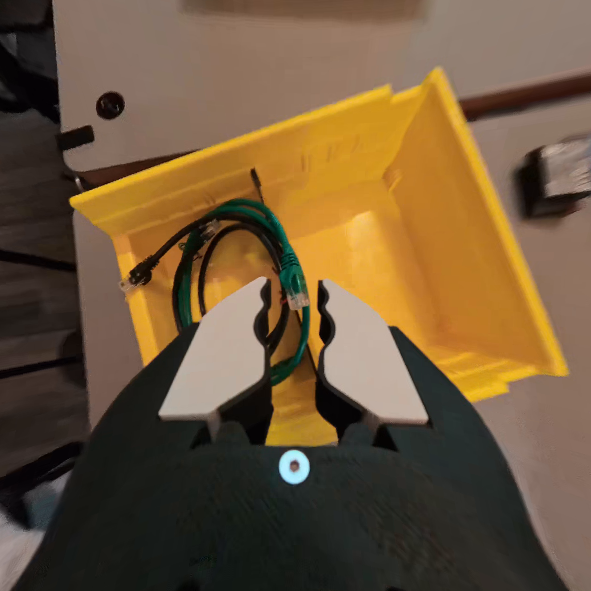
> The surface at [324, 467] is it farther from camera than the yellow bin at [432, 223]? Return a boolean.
False
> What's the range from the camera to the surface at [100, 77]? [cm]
29.6
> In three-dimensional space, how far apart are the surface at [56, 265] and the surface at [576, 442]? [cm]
106.8
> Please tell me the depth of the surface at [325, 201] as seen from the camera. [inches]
10.6
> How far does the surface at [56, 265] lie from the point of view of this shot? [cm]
69.8
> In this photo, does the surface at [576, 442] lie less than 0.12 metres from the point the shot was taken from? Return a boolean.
False
